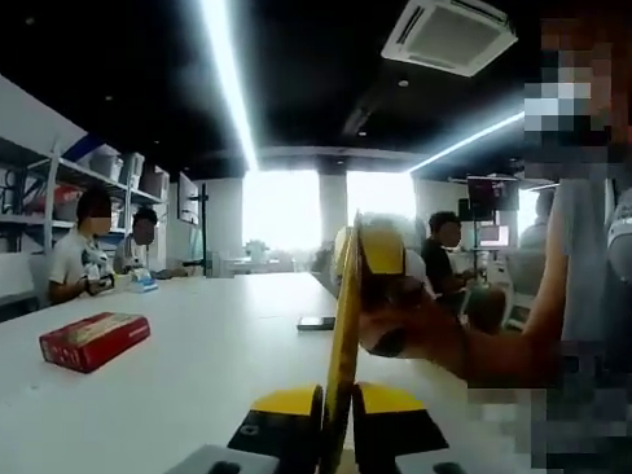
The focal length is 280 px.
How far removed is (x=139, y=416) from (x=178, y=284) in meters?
1.36

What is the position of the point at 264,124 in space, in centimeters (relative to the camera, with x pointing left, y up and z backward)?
(83.1, 175.8, -402.8)

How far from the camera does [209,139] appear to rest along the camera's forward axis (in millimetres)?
4107

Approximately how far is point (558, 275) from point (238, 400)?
47.2 centimetres

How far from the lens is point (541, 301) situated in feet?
0.97

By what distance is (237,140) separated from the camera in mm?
4321

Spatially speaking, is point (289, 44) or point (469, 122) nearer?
point (289, 44)

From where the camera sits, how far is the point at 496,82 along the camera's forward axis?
7.908 feet

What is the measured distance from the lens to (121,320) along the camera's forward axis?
46.4cm

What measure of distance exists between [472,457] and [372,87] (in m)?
3.58

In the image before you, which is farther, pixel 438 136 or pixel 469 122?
pixel 438 136

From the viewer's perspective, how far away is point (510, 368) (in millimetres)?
247

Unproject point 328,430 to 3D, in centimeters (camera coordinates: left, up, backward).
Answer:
(-0.3, -7.6, -8.9)

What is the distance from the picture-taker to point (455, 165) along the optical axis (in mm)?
5199

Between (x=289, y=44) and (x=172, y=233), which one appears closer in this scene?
(x=289, y=44)

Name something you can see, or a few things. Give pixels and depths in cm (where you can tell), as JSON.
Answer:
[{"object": "red box", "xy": [93, 338]}, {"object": "white tabletop", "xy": [198, 346], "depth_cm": 48.3}, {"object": "yellow pouch", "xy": [351, 320], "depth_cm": 11.1}]

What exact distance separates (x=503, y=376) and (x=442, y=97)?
3.75 m

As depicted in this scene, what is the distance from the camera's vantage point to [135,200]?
3.41 meters
